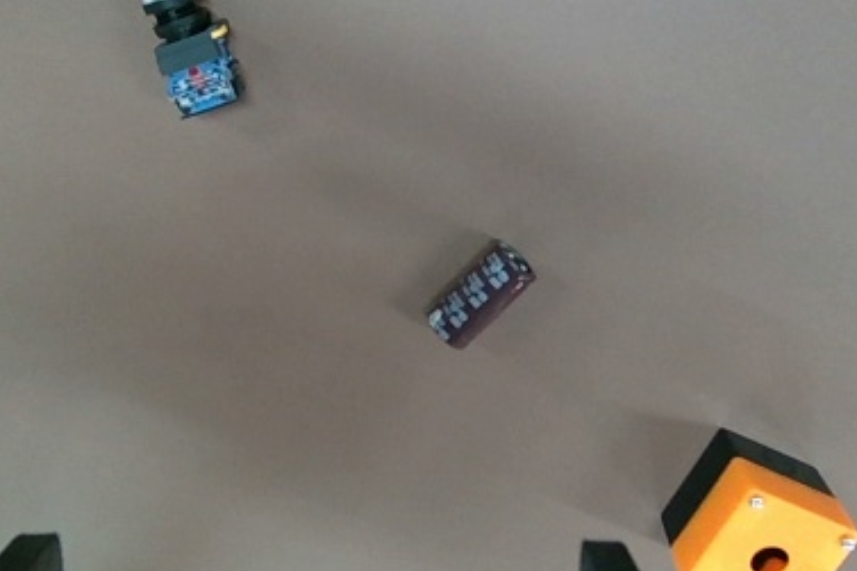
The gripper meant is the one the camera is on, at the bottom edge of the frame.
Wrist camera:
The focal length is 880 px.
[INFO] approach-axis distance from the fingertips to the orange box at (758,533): 31 cm.
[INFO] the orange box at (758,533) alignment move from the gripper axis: Right: 22 cm, down: 14 cm.
